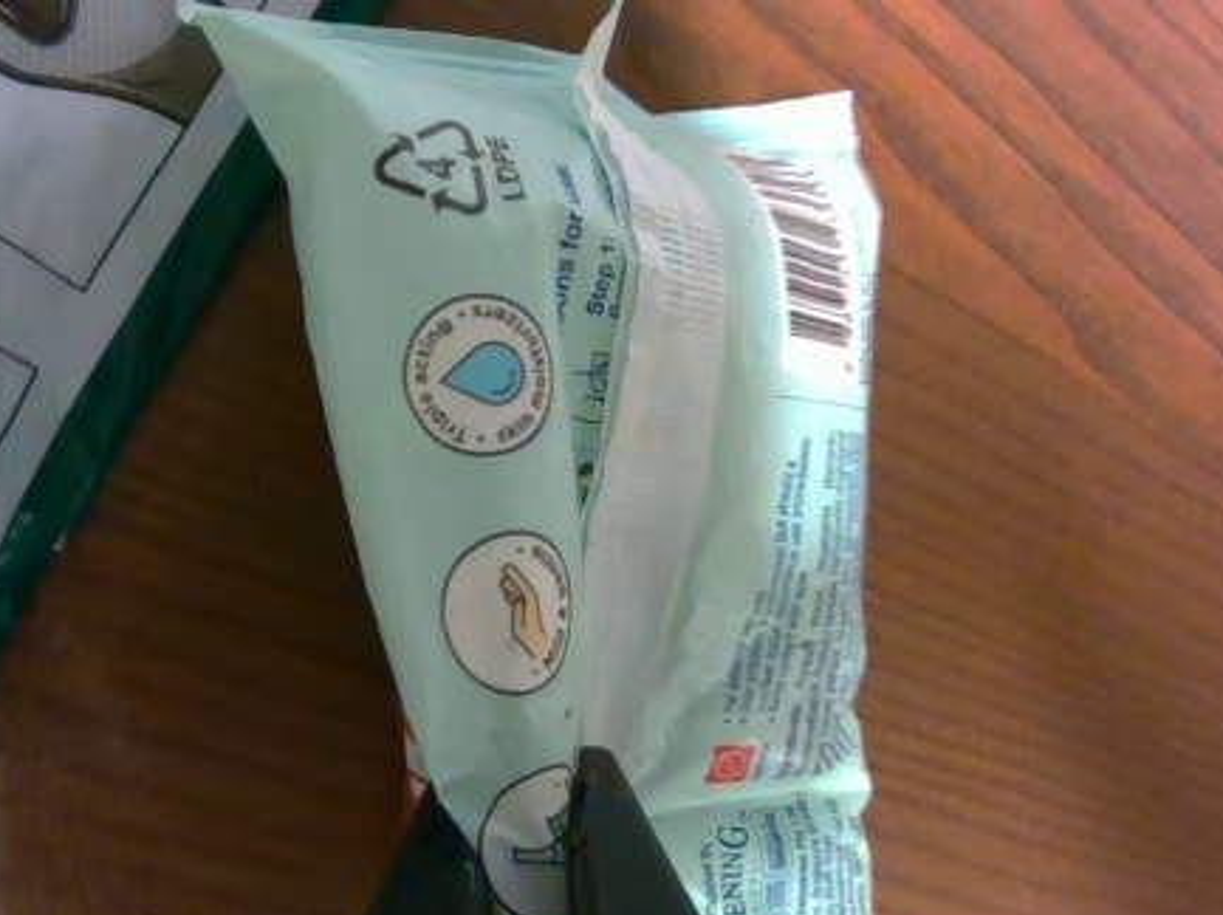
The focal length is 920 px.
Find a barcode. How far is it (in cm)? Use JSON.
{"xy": [823, 283], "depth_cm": 11.0}
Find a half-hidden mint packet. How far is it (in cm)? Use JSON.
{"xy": [591, 264], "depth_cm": 8.6}
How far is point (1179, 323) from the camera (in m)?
0.165
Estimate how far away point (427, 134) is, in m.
0.077
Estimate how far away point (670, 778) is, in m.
0.106
